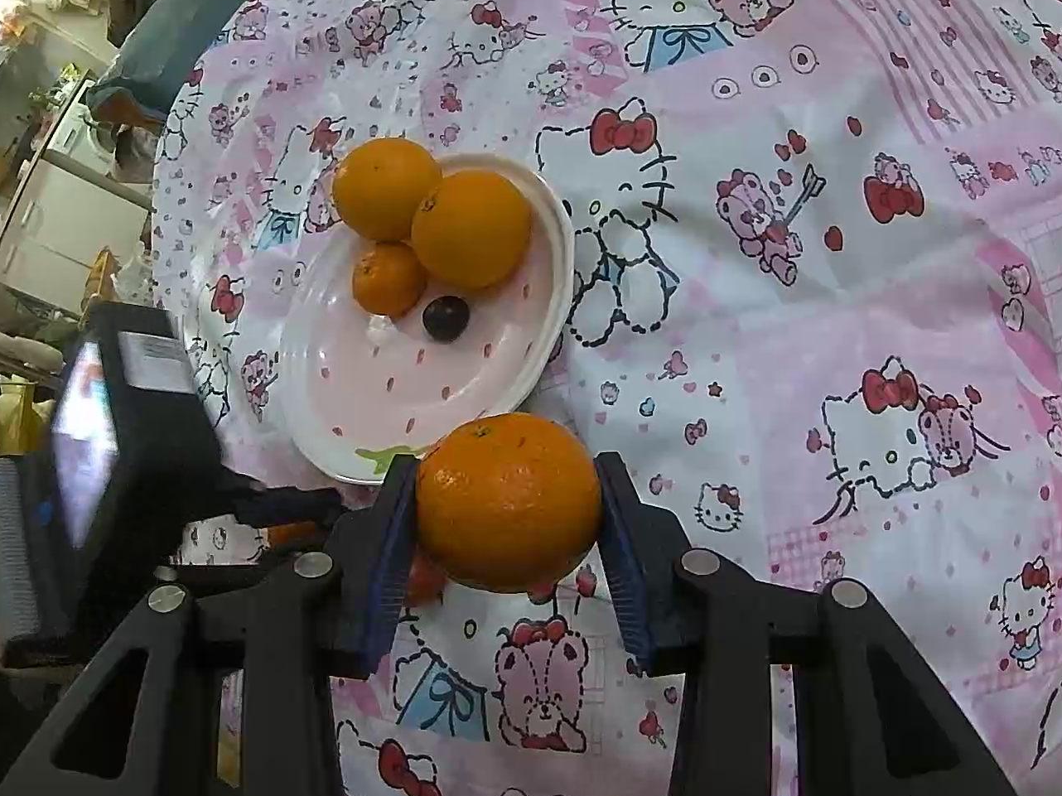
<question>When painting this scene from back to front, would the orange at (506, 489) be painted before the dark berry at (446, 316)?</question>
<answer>no</answer>
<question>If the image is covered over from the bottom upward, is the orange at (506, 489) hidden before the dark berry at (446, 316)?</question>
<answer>yes</answer>
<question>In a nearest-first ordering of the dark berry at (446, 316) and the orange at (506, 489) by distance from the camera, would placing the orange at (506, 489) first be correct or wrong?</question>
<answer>correct</answer>
